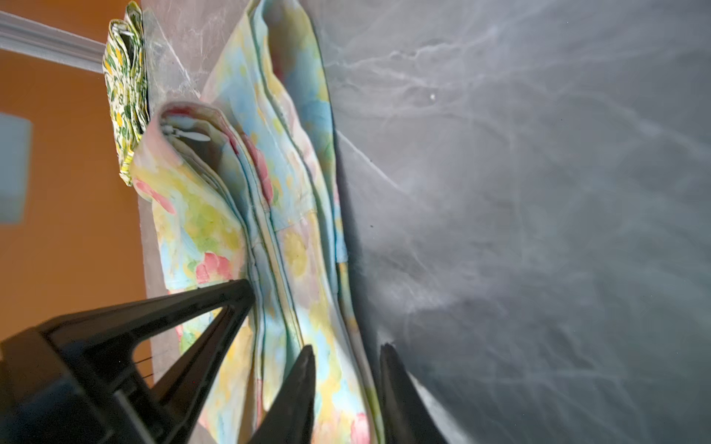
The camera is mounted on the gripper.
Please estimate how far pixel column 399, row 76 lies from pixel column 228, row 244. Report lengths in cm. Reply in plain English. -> The straight-line distance between pixel column 399, row 76 and pixel column 228, row 244 is 13.1 cm.
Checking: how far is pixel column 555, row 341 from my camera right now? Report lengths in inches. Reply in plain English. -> The distance from the camera to pixel column 555, row 341 is 2.6 in.
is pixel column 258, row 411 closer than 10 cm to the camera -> no
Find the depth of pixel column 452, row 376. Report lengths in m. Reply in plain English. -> The camera sees pixel column 452, row 376 at a depth of 0.086 m.
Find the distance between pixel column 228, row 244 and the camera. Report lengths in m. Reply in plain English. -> The depth of pixel column 228, row 244 is 0.157 m.
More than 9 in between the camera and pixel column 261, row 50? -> no
